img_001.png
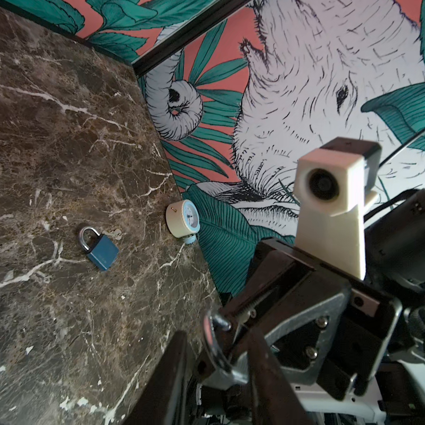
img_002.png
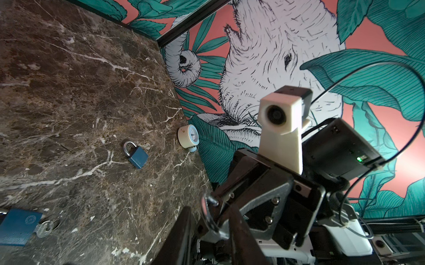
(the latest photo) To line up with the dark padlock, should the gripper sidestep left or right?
left
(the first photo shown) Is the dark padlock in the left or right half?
left
